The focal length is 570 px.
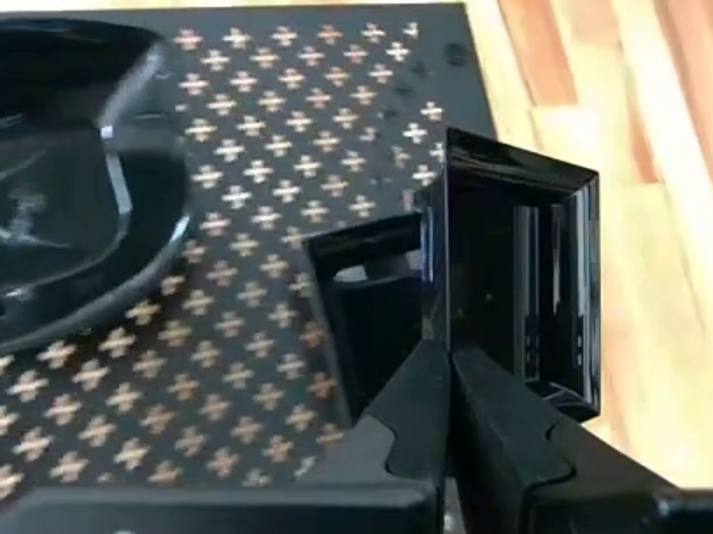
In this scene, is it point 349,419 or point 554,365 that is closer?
point 554,365

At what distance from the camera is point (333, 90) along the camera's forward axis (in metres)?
0.201

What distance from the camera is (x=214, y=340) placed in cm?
17.5

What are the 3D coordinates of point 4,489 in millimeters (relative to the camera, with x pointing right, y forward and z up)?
(-94, 158, -60)

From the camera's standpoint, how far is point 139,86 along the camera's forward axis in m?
0.166

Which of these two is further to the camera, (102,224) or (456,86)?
(456,86)

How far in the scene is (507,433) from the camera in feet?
0.225

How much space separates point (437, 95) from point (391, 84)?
17 millimetres

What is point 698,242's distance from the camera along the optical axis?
1.235 ft

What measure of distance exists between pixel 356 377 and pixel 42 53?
127mm

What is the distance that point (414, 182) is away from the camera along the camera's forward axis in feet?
0.650

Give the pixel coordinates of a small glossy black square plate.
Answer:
[528, 254]

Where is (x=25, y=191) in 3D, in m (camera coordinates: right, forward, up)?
(-0.093, 0.167, 0.021)

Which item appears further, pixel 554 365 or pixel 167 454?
pixel 167 454

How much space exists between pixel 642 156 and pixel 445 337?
0.345 m

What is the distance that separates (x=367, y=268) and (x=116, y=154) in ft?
0.265

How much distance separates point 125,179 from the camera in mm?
169

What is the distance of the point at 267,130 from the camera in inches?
7.61
